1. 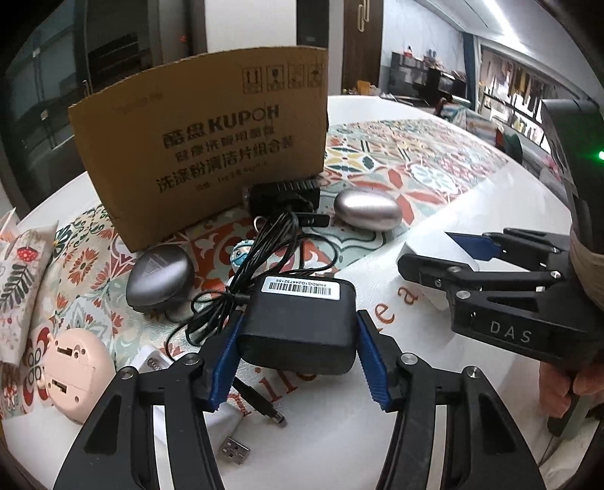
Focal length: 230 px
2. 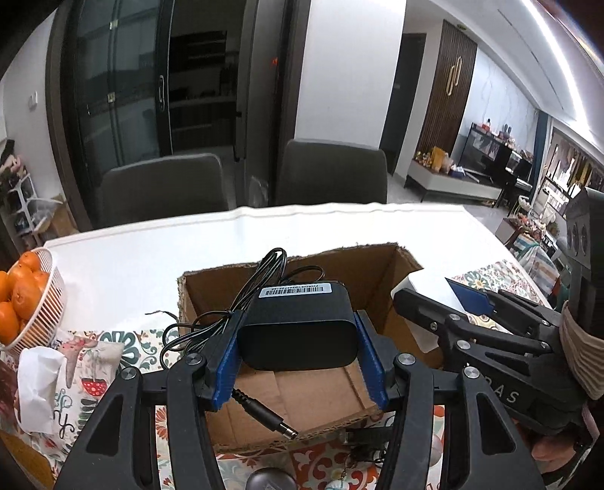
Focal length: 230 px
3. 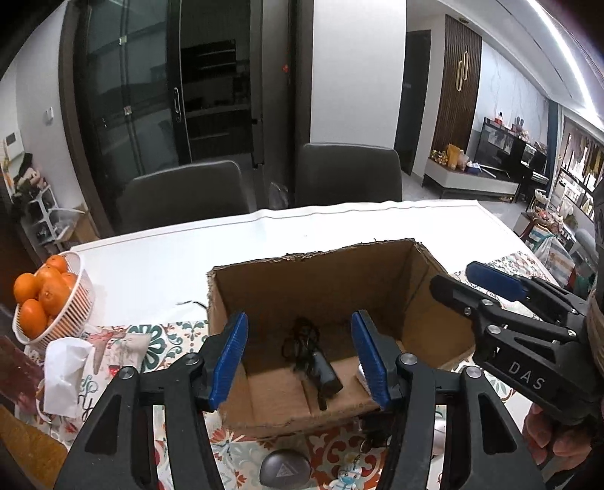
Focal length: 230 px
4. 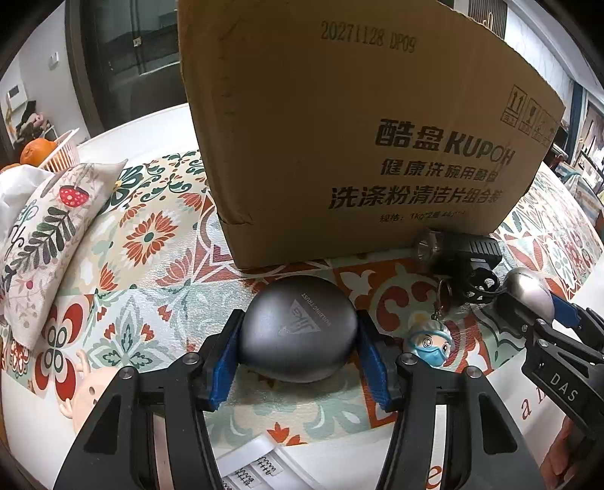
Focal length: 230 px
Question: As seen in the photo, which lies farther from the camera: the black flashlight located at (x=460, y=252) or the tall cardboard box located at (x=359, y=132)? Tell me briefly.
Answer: The black flashlight.

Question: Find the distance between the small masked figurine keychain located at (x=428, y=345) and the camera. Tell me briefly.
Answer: Maybe 9.0 cm.

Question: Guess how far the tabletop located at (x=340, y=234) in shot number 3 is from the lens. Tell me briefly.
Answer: Close to 50.7 cm.

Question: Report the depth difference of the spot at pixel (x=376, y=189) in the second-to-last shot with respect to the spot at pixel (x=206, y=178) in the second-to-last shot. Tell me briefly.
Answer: 19.3 cm behind.

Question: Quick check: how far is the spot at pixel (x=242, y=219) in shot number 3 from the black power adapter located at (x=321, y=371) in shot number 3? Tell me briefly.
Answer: It comes to 40.3 cm.

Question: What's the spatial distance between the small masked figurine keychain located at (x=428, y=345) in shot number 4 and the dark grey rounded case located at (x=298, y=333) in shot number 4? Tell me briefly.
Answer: Around 6.2 cm, point to point.

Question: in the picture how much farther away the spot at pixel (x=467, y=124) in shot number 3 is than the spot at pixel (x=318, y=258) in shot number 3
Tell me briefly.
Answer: Roughly 173.8 cm.

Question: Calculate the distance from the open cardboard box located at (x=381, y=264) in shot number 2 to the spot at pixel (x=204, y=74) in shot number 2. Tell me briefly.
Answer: Best guess: 331.2 cm.

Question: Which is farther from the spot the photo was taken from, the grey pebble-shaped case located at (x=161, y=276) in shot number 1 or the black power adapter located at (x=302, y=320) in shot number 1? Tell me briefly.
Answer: The grey pebble-shaped case, by depth.

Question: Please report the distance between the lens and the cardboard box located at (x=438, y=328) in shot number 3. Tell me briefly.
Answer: Estimated at 22.1 cm.

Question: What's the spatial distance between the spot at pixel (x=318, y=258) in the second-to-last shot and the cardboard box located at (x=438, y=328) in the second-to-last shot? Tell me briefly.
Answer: approx 16.1 cm

